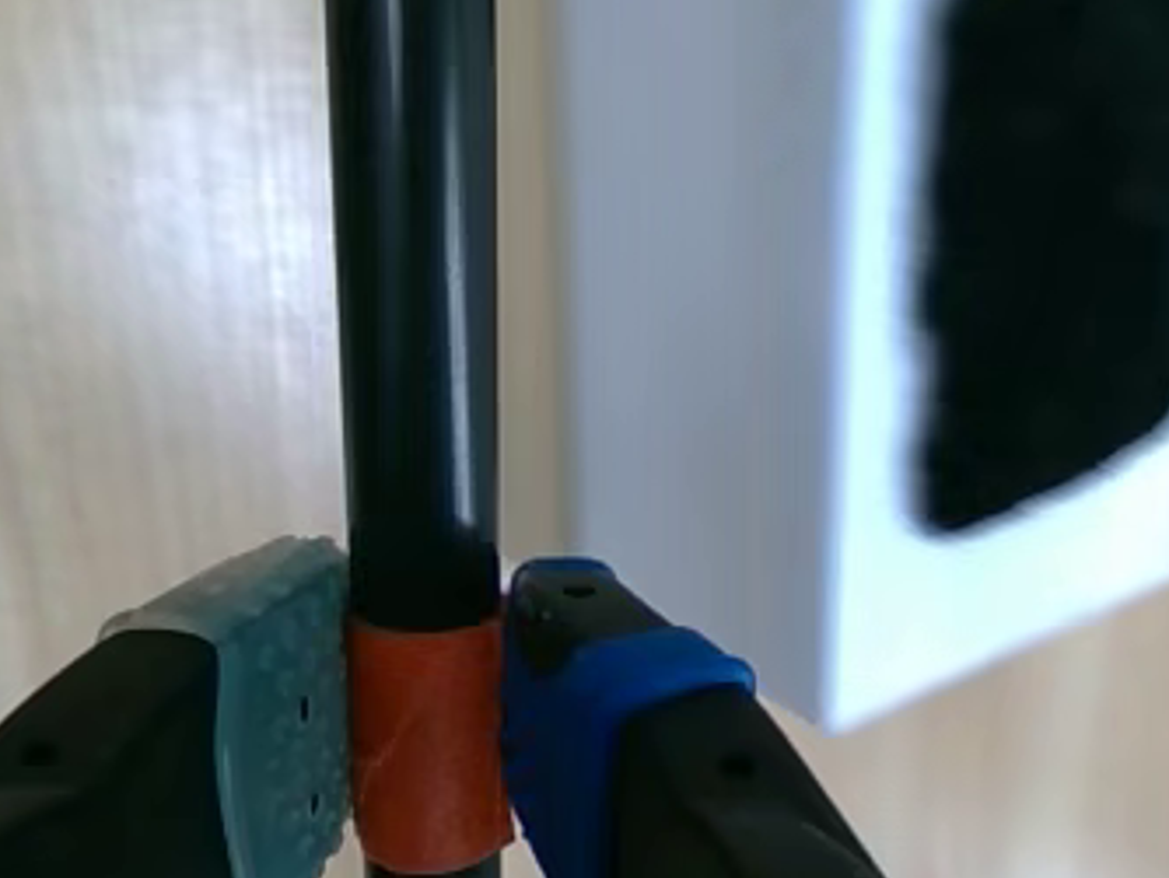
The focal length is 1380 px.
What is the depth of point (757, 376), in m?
0.231
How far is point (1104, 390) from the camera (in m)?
0.243
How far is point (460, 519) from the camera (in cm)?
11.5
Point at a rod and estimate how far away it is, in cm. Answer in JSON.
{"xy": [404, 257], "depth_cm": 10.8}
